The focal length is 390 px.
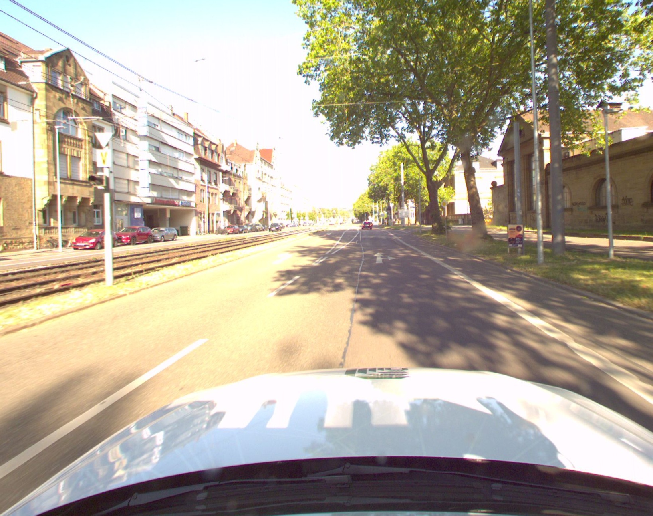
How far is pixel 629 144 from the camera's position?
20.6 meters

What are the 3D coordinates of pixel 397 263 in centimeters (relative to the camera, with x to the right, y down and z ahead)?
(268, 19, 1408)

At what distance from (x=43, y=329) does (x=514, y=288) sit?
8689 millimetres

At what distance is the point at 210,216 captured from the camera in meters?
67.4

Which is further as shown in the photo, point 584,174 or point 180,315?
point 584,174

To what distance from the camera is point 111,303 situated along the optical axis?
809 cm

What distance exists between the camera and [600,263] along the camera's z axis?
10108 millimetres

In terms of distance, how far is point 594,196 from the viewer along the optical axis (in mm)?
24504

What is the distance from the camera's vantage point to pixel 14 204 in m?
30.3

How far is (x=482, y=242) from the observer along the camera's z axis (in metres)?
20.1

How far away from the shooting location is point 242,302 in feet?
25.6

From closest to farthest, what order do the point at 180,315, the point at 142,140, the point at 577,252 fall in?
the point at 180,315 < the point at 577,252 < the point at 142,140

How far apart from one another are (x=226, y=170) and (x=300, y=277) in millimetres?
65541

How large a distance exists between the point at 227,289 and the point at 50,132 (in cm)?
3102

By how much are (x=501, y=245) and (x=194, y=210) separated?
5149 cm

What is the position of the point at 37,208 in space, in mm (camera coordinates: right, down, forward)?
(-21404, -3854, 31842)

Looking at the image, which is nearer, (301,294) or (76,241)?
(301,294)

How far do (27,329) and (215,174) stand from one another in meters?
66.7

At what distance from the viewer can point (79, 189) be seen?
1380 inches

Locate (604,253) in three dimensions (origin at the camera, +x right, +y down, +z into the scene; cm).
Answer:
(1007, -12, 1295)

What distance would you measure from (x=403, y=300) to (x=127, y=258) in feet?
56.4

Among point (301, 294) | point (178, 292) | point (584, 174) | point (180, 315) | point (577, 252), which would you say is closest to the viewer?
point (180, 315)
